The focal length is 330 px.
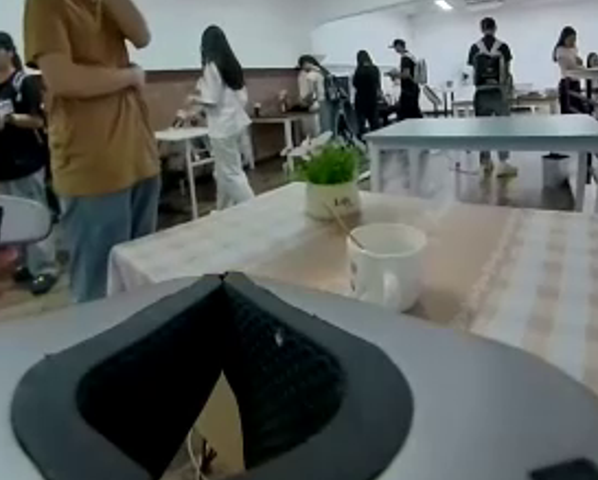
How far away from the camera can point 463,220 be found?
65.3 centimetres

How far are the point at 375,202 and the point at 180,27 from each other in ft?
9.953

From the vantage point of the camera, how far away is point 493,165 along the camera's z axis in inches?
124.82

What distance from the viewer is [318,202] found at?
69.4cm

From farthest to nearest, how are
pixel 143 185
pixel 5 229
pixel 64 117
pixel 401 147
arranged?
pixel 401 147, pixel 143 185, pixel 64 117, pixel 5 229

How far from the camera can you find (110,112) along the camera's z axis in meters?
0.706

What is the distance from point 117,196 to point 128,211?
2.76 inches

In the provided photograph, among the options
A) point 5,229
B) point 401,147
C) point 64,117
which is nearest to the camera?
point 5,229

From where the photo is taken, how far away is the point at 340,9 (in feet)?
11.466

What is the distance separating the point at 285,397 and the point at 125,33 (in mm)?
977

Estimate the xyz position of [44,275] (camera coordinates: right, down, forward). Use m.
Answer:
(-1.466, 0.319, 1.693)

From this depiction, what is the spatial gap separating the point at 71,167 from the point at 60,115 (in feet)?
0.461

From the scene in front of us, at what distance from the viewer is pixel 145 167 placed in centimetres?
84.9

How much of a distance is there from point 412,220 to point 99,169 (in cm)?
73.4

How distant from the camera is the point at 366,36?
3.876 meters

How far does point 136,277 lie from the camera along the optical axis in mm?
569

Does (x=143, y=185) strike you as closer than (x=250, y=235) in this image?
No

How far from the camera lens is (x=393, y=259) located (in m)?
0.417

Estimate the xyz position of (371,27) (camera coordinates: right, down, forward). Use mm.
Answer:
(1095, -2677, 3820)

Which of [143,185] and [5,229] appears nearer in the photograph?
[5,229]

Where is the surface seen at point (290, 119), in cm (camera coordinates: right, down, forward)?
(-6.6, -135.0, 365.3)

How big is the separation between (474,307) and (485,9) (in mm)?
4487
